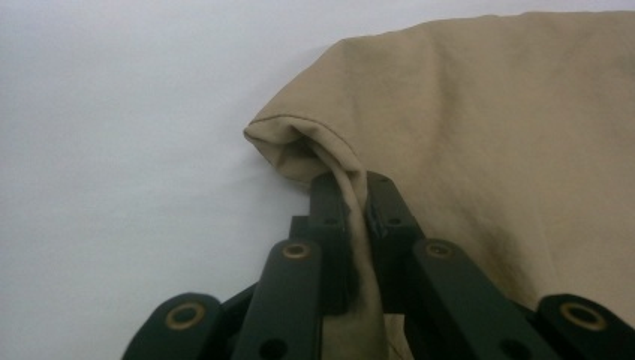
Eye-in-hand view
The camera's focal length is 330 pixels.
- how far away is point column 42, row 83 from the camera in this shot
Report lengths in metres.
- It's about 0.150 m away.
- how far away is point column 166, row 213 from the camera in this shot
Report lengths in metres.
- It's about 0.140 m away.
- how far away is point column 138, row 315 from the camera in this shot
Report lengths in metres.
- It's about 0.126 m away.
- how far away is point column 342, row 339 from the camera in this shot
Report lengths in metres.
- It's about 0.079 m away.
